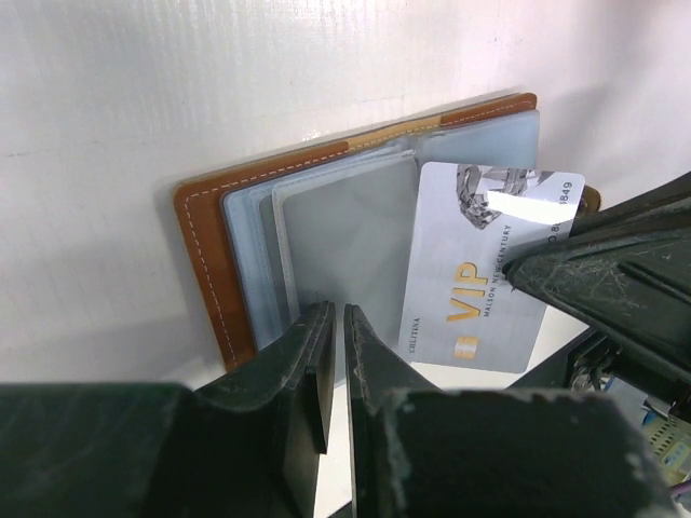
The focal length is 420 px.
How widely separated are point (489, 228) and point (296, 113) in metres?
0.078

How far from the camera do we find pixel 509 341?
17.3 centimetres

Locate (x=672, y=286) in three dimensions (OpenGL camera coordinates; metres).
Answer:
(0.108, -0.008, -0.140)

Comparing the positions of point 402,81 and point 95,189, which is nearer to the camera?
point 95,189

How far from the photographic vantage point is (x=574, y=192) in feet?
0.474

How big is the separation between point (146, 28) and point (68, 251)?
0.190 ft

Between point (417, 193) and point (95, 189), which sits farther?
point (417, 193)

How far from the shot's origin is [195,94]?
10.9 cm

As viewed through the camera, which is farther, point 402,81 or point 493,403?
point 402,81

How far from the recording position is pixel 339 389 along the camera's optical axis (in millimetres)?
186

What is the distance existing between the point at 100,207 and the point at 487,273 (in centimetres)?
12.9

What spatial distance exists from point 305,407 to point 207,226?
0.200 feet

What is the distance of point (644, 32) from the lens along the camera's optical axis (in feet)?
0.738

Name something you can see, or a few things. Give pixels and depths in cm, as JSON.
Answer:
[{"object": "silver credit card marked VIP", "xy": [464, 291], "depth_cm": 16.5}]

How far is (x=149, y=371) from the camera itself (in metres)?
0.133

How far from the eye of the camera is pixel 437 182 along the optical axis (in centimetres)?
15.0

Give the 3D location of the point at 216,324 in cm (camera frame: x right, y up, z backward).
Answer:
(-4.3, -2.0, -13.7)

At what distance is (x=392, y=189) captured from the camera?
0.481 feet
